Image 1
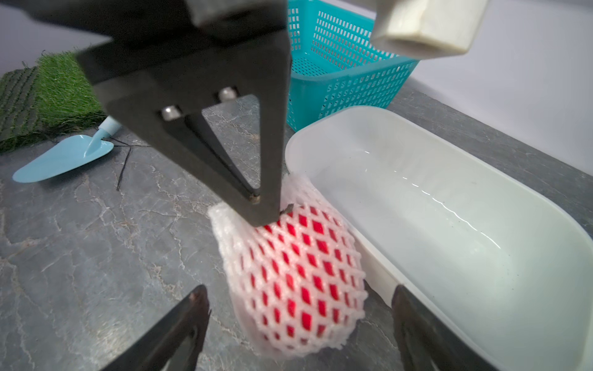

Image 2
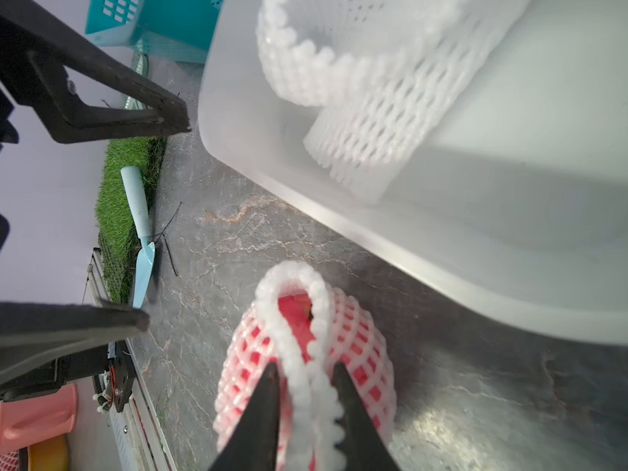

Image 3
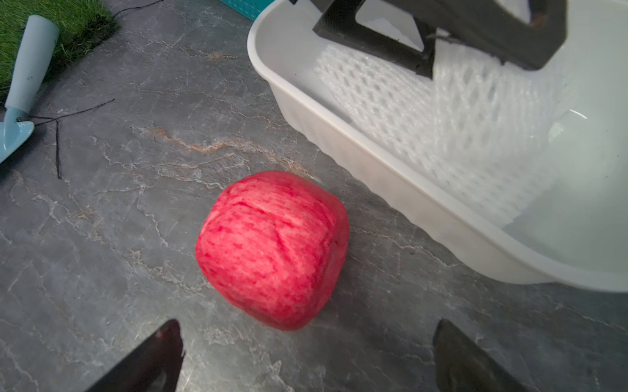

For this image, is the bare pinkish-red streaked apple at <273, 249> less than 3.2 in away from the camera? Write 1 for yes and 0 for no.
0
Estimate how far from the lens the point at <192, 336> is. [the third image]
6 in.
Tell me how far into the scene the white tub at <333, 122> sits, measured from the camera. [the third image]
5 in.
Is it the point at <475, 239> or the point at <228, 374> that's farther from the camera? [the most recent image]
The point at <228, 374>.
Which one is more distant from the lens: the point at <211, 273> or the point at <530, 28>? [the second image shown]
The point at <211, 273>.
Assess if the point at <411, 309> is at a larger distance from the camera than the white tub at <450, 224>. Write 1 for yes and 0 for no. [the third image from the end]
0
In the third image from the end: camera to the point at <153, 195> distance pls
10 in.
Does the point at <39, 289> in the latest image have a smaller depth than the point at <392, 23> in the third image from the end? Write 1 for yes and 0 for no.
0
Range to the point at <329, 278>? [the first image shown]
4 in.
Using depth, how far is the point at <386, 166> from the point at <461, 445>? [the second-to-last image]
5 in.
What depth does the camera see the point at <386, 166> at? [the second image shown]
5 in.
